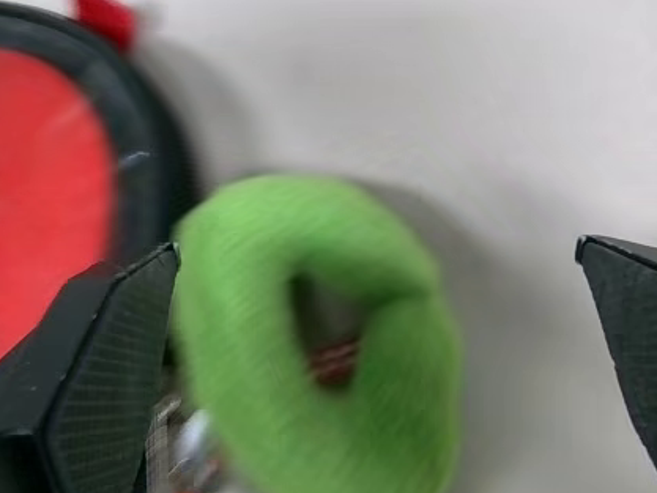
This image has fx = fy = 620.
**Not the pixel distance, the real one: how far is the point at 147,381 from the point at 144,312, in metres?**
0.010m.

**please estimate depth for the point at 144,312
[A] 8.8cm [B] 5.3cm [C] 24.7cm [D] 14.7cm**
A

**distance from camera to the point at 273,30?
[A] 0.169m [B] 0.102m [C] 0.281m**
A

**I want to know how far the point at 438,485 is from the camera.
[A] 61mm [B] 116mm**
B

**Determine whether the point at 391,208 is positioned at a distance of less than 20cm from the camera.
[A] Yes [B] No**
A

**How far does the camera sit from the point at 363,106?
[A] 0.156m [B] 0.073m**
A

